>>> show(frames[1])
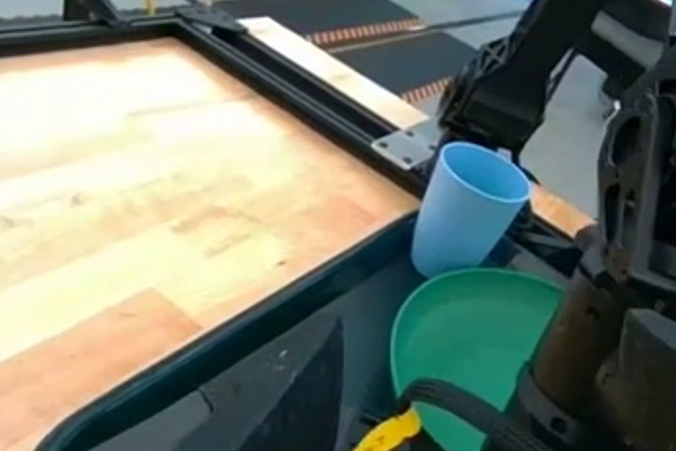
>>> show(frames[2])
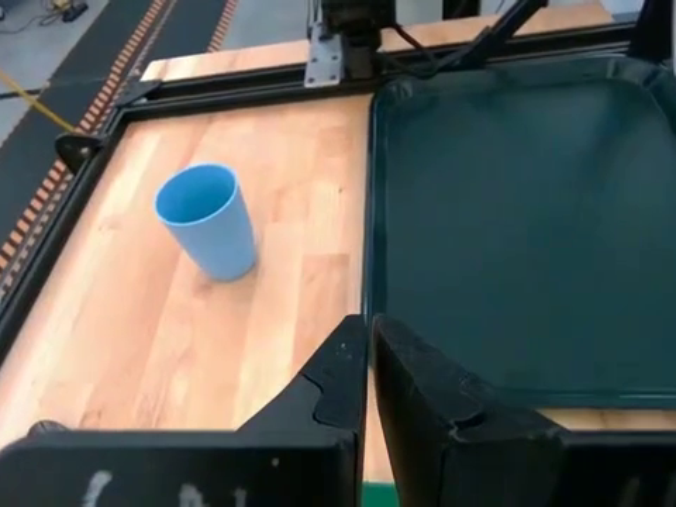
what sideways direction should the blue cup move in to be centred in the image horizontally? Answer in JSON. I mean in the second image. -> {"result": "right"}
